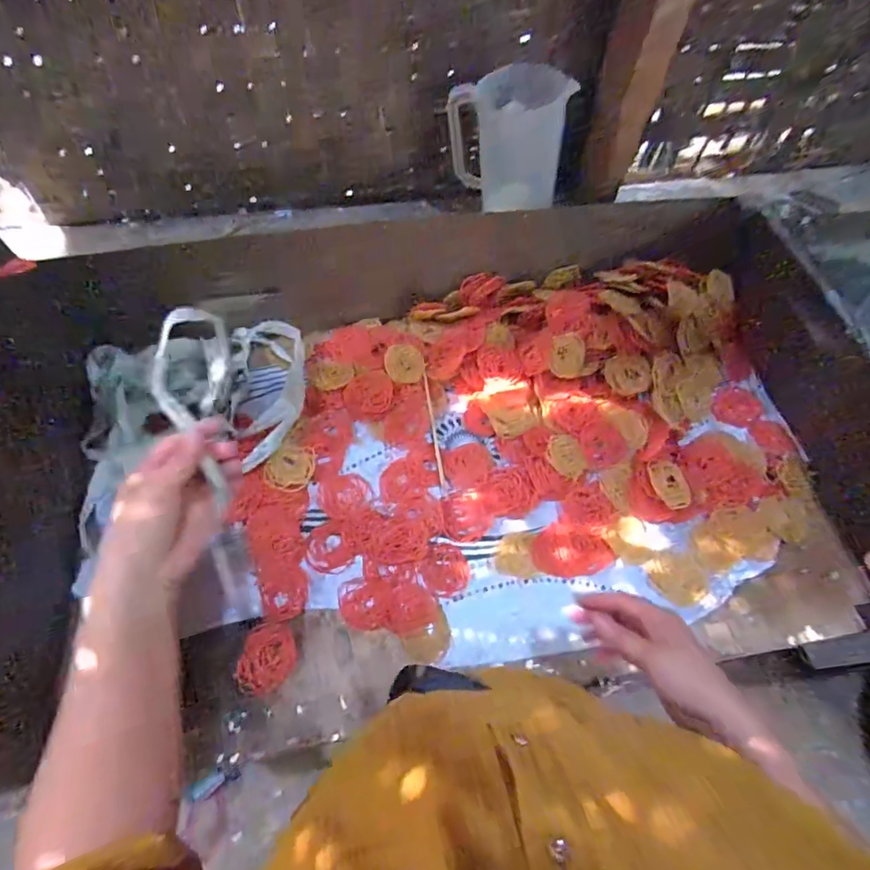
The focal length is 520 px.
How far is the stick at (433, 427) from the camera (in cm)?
70.4
